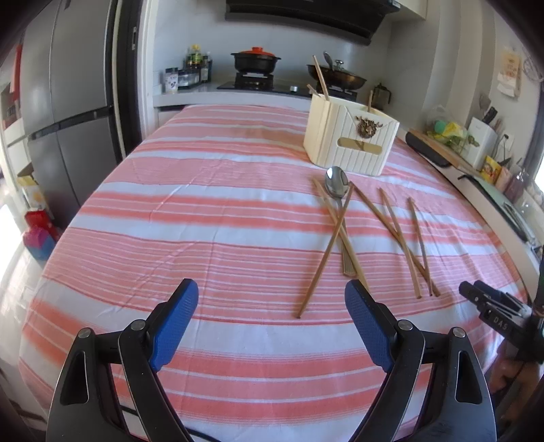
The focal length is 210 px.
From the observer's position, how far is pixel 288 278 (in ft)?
0.620

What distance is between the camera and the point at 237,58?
2.500 feet

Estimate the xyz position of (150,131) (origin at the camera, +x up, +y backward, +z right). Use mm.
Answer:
(377, -683, -478)

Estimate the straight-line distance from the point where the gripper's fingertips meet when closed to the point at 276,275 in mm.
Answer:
61

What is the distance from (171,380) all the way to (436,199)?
0.545m

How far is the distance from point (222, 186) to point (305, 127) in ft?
1.309

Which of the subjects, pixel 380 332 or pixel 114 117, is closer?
pixel 380 332

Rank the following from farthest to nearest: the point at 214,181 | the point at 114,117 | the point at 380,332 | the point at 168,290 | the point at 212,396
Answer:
1. the point at 114,117
2. the point at 214,181
3. the point at 168,290
4. the point at 212,396
5. the point at 380,332

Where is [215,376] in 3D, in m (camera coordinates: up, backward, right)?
(-0.106, -0.115, -0.038)

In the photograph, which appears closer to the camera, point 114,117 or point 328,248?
point 328,248

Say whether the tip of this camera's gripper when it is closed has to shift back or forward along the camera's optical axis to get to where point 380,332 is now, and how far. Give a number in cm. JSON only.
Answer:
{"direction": "back", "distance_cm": 6.2}

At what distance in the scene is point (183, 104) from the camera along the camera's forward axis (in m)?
0.670

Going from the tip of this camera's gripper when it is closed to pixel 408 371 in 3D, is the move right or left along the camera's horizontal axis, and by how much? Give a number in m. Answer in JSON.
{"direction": "right", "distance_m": 0.044}

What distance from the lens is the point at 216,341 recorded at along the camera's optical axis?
0.446 ft

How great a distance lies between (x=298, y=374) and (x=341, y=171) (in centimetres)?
29.2

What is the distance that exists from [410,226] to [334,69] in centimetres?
84.8

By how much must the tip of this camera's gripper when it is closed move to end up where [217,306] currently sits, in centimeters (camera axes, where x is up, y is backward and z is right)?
(-3.1, -2.8, -4.3)

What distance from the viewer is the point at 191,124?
0.482 meters

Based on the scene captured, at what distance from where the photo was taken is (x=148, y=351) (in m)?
0.057

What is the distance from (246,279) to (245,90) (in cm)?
79.0

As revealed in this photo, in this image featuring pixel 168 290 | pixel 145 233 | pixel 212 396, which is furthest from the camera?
pixel 145 233

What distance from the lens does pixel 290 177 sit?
0.324 m

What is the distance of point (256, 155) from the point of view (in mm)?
368

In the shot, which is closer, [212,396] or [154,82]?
[212,396]

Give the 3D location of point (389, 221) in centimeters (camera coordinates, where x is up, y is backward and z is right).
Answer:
(0.5, -27.8, 17.7)

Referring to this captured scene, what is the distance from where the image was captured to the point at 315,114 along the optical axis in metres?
0.360

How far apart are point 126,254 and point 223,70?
1292 mm
